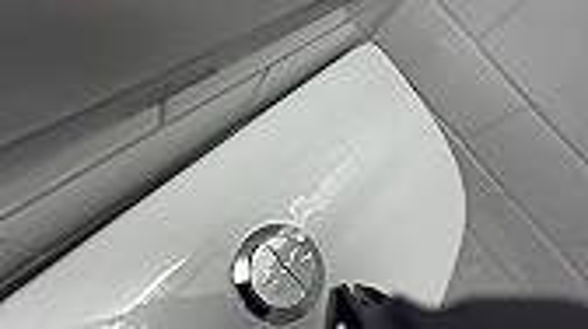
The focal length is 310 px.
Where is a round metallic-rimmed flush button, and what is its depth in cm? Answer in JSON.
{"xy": [278, 271], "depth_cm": 20.2}
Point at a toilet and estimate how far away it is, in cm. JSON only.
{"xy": [316, 204], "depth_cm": 22.9}
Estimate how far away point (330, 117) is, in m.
0.264
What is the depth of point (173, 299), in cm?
17.7
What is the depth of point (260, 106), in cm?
25.8
